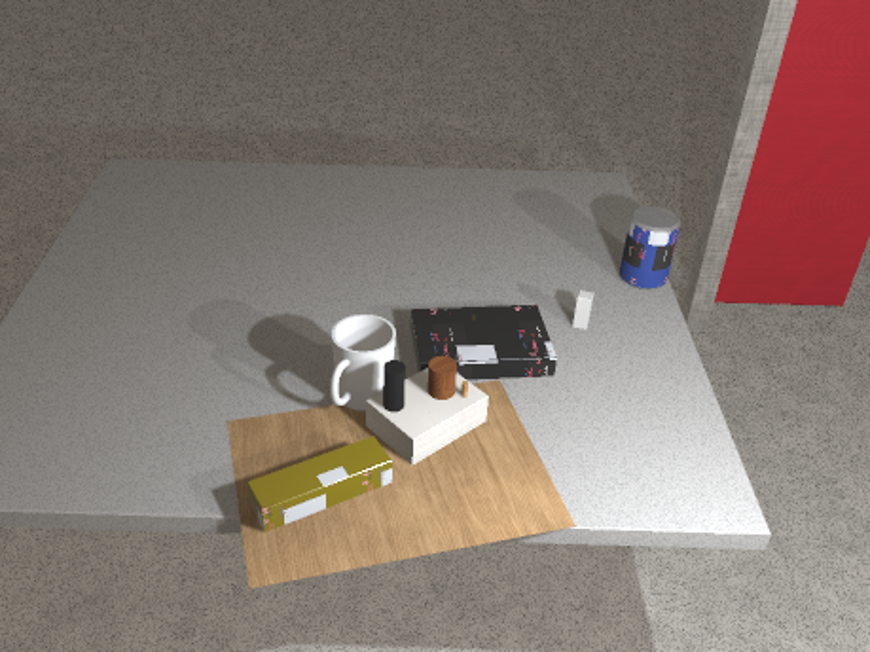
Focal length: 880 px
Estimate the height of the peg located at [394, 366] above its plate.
About 0.060 metres.
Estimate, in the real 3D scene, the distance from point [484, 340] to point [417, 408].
About 0.177 metres.
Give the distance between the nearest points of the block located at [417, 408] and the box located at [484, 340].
About 0.008 metres.
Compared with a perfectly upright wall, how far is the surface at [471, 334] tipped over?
About 90°.
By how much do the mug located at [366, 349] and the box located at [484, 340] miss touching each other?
About 0.041 metres.
